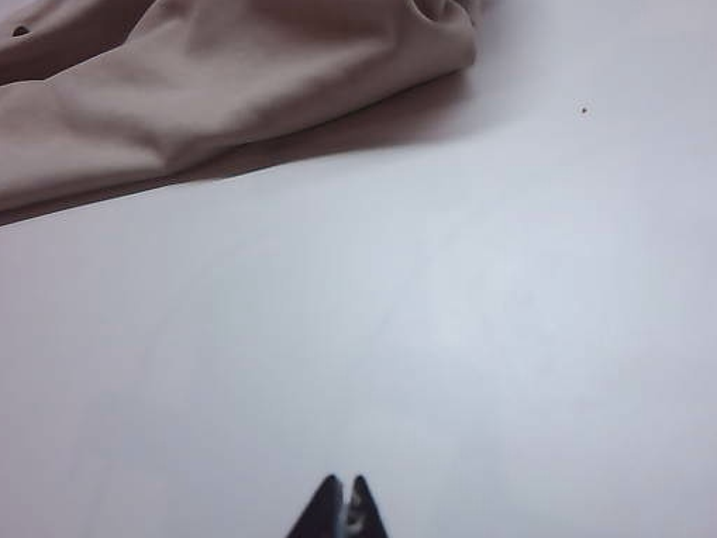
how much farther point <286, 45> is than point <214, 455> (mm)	86
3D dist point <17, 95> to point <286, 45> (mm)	200
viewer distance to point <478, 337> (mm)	189
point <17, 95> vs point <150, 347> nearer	point <150, 347>
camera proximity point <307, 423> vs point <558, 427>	point <558, 427>
